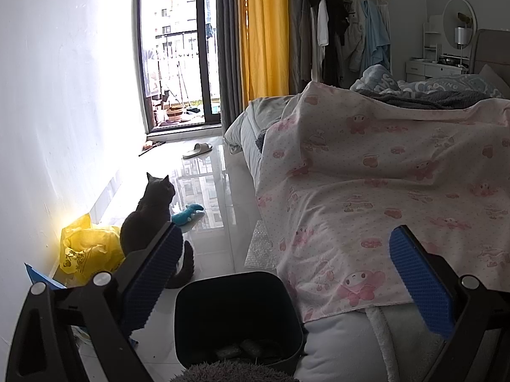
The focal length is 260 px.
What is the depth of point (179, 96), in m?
2.843
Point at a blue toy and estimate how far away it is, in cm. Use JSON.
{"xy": [181, 218], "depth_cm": 108.7}
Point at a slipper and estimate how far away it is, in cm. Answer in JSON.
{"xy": [200, 148], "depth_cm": 192.7}
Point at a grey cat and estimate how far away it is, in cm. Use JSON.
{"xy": [146, 220], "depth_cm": 74.0}
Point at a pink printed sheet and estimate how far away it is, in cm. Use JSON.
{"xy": [487, 192], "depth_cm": 43.3}
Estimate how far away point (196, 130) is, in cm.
228.3
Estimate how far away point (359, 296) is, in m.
0.272
